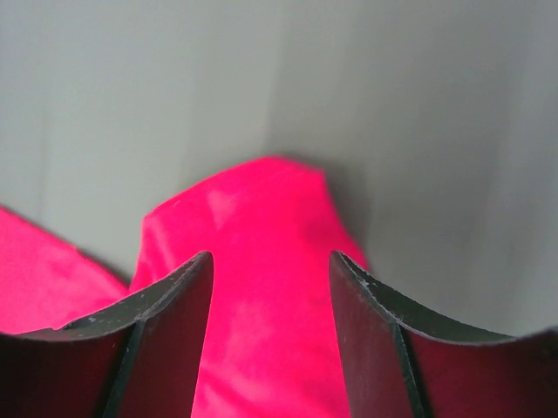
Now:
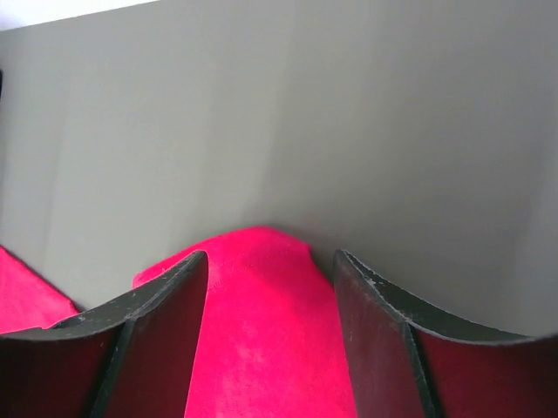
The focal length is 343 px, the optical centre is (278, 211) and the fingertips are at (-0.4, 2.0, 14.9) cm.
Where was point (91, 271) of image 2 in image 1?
[96, 216]
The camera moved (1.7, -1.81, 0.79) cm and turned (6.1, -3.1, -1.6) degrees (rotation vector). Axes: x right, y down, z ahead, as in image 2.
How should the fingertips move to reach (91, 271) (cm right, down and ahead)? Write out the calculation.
In image 1: (96, 216)
Lens distortion: small
Without the rotation = (96, 216) rotated by (-6.1, 3.1, 1.6) degrees = (118, 247)
Parallax in x = 118 − 91 = 27 px
Pixels from centre = 118 − 278 = -160 px
Depth = (focal length × move right − pixels from centre × move ahead) / parallax = (343 × 1.7 − (-160) × 0.79) / 27 = (583.1 − (-126.4)) / 27 = 709.5 / 27 = 26.3 cm
Right of the camera ≈ -14.6 cm
Down from the camera ≈ 4.6 cm
Offset = (right, down, depth) − fingertips = (-14.6, 4.6, 26.3) − (-0.4, 2.0, 14.9) = (-14.2, 2.6, 11.4) cm
Would closing now pinch that exact spot? no
